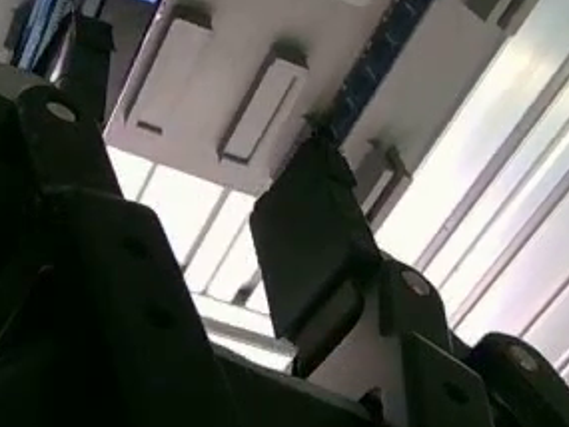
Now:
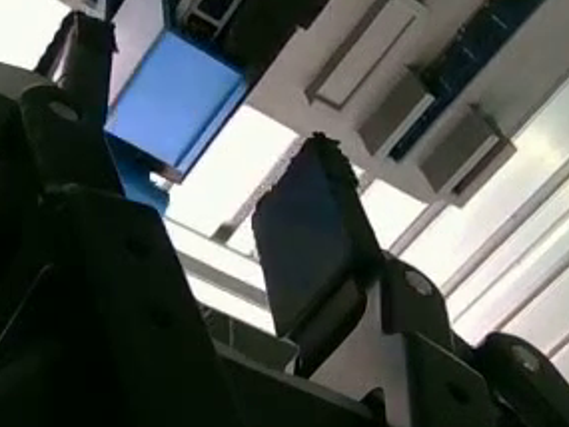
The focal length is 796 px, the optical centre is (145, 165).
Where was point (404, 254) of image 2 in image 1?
hidden
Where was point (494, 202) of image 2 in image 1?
[418, 221]
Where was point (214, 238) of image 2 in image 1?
hidden
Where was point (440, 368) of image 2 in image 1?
on the gripper
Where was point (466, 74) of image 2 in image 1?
[348, 122]
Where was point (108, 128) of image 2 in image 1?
out of view
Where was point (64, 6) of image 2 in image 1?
out of view
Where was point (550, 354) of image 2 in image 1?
hidden
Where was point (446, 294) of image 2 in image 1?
hidden
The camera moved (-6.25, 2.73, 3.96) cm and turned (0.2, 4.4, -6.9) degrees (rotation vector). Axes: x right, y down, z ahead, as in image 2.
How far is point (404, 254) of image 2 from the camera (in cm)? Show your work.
In image 1: hidden, so can't triangulate
Depth by eye ≈ 39.3 cm
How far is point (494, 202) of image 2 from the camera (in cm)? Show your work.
In image 1: (418, 221)
Lens distortion: small
Without the rotation = (418, 221) rotated by (-0.2, -4.4, 6.9) degrees = (343, 251)
Parallax in x = 343 − 494 = -151 px
Pixels from centre = 343 − 145 = 198 px
Depth = (focal length × move right − pixels from centre × move ahead) ÷ parallax = (796 × (-6.25) − 198 × 3.96) ÷ (-151) = (-4975 − 784.08) ÷ (-151) = -5759.08 ÷ (-151) = 38.1 cm
